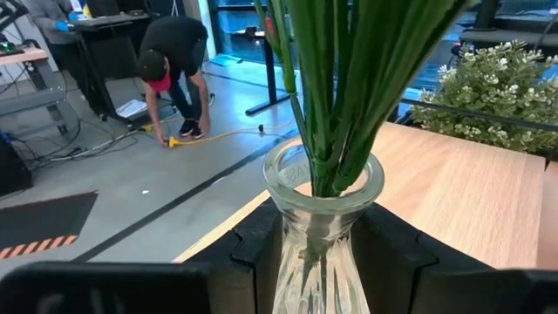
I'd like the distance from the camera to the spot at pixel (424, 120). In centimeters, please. That's 42 cm.
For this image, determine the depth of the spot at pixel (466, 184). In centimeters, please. Close to 26 cm.
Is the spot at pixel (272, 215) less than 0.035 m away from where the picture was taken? No.
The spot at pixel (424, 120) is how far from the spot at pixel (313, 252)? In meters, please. Around 0.39 m.
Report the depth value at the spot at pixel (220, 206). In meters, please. About 1.70 m from the camera.
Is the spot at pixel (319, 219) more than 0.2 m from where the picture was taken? No.
